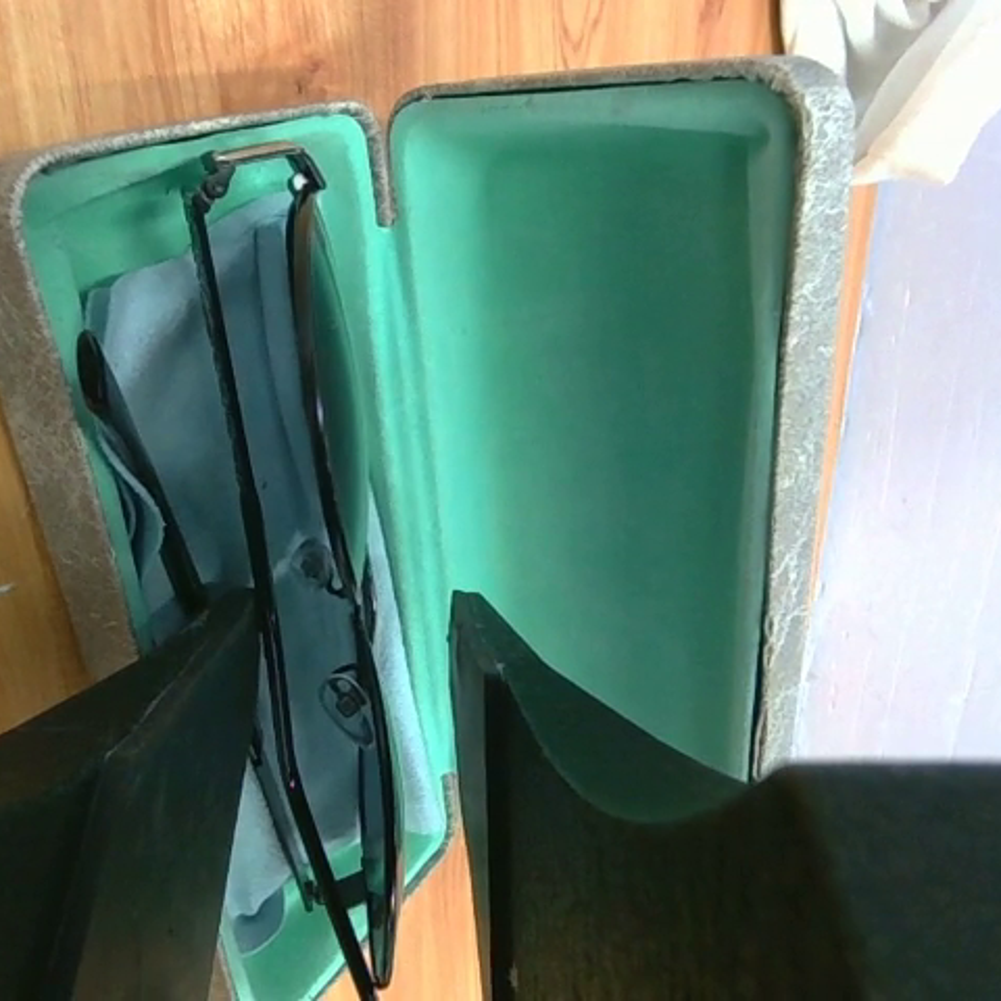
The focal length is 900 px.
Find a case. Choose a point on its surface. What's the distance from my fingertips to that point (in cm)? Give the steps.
Where the fingertips would meet: pixel (350, 613), depth ~ 14.9 cm
Case: pixel (587, 220), depth ~ 12.6 cm
Forward = object depth - fingertip depth = 12.6 - 14.9 = -2.3 cm
Right of the fingertips ~ 3.4 cm
Down from the fingertips ~ -5.8 cm
Distance = sqrt(forward**2 + right**2 + down**2) = sqrt((-2.3)**2 + 3.4**2 + (-5.8)**2) = 7.1 cm
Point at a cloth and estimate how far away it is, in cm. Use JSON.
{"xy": [931, 57], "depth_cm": 29.7}
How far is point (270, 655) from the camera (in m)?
0.144
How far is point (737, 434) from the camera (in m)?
0.120
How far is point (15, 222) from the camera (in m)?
0.098
